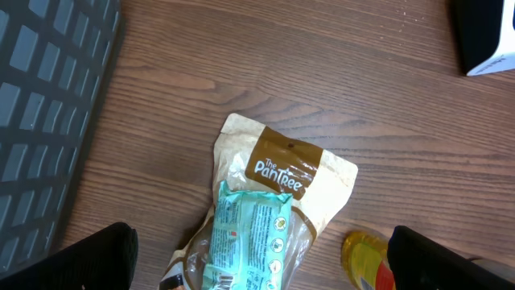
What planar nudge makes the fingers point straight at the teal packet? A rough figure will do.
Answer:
left 0.01m, down 0.12m
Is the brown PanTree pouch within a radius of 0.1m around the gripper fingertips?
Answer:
no
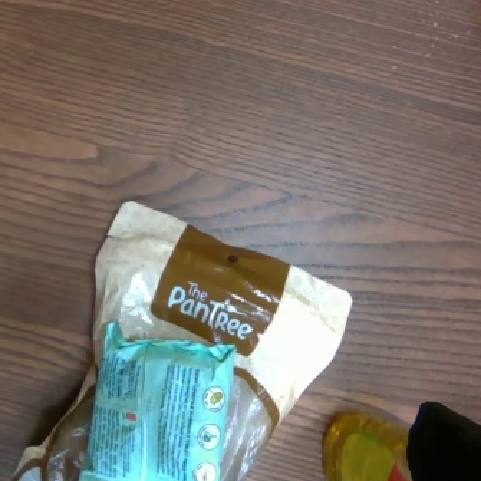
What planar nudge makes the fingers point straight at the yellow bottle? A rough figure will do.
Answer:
right 0.11m, down 0.14m
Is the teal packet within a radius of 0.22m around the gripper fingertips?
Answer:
yes
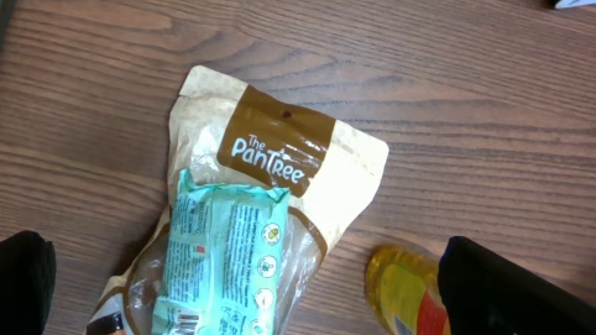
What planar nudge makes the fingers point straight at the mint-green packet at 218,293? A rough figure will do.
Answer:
left 0.01m, down 0.13m
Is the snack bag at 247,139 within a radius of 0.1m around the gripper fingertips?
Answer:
no
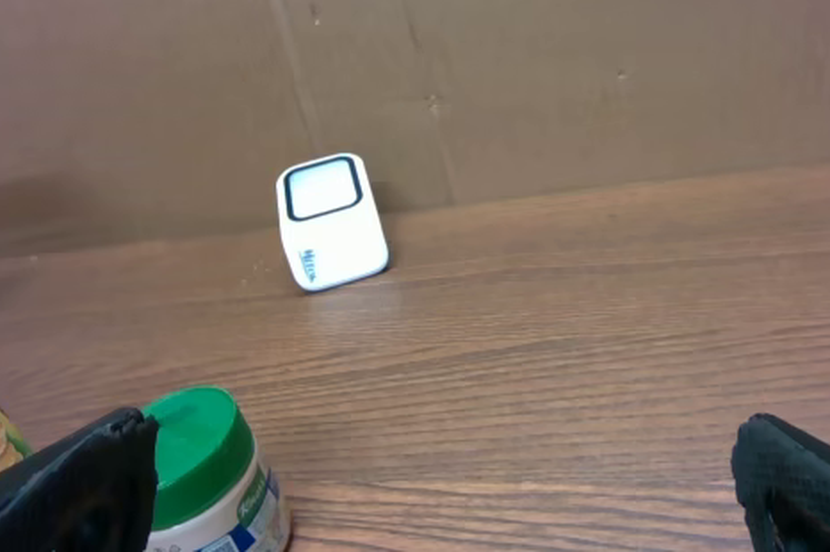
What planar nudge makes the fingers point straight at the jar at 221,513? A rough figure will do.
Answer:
left 0.11m, down 0.15m
